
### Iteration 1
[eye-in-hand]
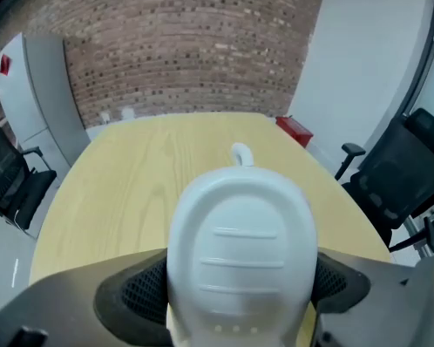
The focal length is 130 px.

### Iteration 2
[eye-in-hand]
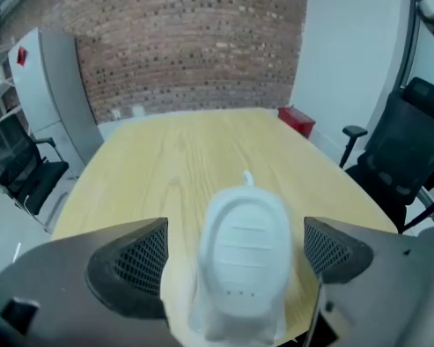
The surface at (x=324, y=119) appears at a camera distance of 104 cm.
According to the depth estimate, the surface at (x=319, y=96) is 101 cm from the camera.
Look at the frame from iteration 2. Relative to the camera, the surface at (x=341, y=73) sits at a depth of 67 cm.
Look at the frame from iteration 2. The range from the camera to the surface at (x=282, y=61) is 110 cm.
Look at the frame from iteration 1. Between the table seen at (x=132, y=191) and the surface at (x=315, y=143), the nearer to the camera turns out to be the table seen at (x=132, y=191).
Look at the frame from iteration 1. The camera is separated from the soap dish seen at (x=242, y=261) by 6 cm.
